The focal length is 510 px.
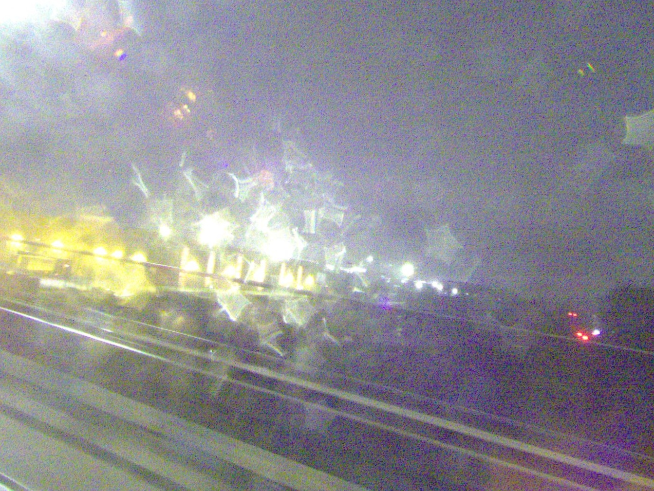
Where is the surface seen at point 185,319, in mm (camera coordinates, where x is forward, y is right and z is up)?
(6655, -1888, -946)

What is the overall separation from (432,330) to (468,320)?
38cm

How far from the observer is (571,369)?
15.4 ft

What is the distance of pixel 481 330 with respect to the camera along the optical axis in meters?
5.06

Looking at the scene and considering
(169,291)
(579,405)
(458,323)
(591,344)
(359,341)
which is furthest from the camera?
(579,405)

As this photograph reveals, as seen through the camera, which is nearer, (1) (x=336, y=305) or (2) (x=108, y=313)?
(1) (x=336, y=305)

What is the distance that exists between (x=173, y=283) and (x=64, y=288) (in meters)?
2.15

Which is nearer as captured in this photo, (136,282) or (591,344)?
(591,344)

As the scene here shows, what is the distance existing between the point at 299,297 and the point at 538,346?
2621 mm

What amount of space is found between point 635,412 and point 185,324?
65521 mm

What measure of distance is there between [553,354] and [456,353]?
0.93 meters

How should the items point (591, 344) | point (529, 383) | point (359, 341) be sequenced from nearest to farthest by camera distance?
point (591, 344), point (359, 341), point (529, 383)

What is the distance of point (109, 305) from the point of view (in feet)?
24.2

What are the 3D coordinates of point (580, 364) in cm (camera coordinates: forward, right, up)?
(467, 227, -103)

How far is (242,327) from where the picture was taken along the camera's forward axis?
615cm

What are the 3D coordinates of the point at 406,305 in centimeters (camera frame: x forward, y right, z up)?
(534, 82, -60)

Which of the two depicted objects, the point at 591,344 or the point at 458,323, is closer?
the point at 591,344

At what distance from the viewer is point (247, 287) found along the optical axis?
6380mm

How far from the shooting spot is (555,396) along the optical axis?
201ft

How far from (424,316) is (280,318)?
5.68ft

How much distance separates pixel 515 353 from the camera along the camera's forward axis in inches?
195

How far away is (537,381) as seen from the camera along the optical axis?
239ft

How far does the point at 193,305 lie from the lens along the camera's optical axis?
6.77 m
